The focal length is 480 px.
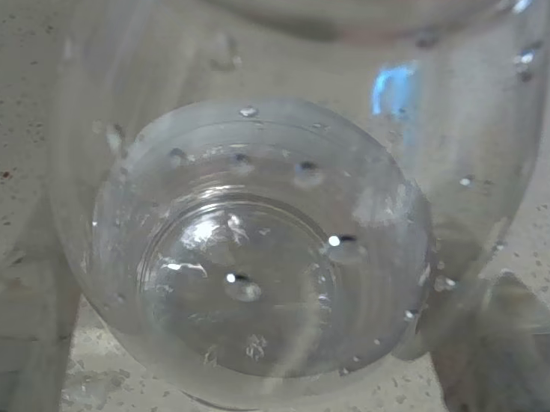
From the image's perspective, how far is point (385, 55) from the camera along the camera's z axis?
0.719 ft

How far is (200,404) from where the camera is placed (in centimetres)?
16.0

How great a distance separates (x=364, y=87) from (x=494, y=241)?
0.261ft

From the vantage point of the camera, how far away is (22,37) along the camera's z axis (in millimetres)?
213

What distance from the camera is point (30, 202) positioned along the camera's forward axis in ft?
0.59

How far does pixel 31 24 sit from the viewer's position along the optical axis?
0.713 ft

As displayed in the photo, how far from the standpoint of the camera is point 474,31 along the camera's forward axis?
232 mm

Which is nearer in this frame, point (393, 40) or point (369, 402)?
point (369, 402)

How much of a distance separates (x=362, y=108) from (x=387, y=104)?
0.01 metres

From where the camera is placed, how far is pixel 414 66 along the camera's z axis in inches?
8.63

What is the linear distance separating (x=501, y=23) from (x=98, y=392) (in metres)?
0.23

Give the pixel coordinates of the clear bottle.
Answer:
(260, 250)

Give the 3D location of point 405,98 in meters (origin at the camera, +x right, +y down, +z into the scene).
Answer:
(0.053, -0.044, 0.212)

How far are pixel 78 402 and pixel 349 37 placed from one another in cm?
18.2

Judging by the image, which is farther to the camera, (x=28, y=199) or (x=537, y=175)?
(x=537, y=175)

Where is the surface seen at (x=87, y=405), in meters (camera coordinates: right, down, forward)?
(-0.063, 0.067, 0.153)

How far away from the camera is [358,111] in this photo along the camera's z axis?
206 mm

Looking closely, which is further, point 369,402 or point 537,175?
point 537,175
